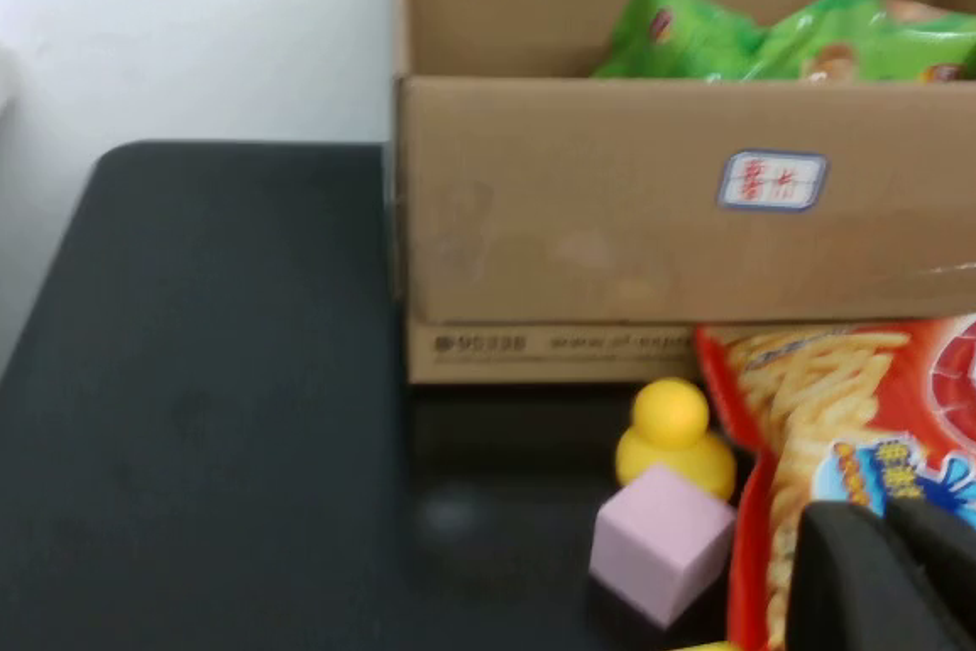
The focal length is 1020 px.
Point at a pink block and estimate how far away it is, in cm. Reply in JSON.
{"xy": [662, 535], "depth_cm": 36.2}
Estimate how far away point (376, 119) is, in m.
0.641
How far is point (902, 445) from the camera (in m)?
0.338
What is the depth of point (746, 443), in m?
0.385
